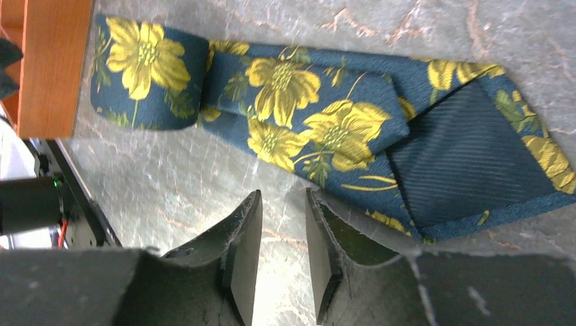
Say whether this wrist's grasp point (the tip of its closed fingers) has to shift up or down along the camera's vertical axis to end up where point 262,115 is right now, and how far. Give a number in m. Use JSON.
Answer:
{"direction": "up", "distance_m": 0.042}

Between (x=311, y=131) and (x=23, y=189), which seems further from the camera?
(x=23, y=189)

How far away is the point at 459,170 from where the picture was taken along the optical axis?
108 millimetres

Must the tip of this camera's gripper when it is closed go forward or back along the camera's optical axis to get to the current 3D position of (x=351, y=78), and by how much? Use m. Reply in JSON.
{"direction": "back", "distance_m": 0.029}

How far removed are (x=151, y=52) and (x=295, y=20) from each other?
2.88 inches

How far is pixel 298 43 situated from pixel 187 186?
0.131 metres

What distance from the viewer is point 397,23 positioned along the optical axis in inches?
4.80

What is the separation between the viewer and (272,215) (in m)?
0.171

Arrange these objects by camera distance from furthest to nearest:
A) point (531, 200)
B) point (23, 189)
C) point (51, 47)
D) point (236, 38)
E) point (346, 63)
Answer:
point (23, 189) → point (51, 47) → point (236, 38) → point (346, 63) → point (531, 200)

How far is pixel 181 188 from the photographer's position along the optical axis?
223 millimetres

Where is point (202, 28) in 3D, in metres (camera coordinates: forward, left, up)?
(0.195, 0.056, 0.090)

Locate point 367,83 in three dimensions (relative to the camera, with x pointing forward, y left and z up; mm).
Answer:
(116, -32, 32)

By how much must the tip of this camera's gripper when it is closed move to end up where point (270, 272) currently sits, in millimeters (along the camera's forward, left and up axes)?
(26, 8, -48)

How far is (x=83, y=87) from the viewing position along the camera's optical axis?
1.049 feet

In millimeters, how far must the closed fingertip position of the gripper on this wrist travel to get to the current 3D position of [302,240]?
29

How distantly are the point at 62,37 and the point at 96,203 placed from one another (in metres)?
0.172

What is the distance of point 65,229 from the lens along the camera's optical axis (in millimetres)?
353

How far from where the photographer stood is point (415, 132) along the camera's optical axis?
0.117 m

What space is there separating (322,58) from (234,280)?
0.108 meters

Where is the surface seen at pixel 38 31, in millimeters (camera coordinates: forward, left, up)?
(273, 233, 124)

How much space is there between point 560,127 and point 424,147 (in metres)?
0.041

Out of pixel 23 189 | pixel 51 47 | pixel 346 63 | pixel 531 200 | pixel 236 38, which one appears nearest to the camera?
pixel 531 200

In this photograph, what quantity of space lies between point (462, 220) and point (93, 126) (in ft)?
1.132

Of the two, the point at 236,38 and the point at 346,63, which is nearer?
the point at 346,63

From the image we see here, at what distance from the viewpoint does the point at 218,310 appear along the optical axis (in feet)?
0.199

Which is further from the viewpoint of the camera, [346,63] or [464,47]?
[346,63]

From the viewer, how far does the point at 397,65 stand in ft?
0.379
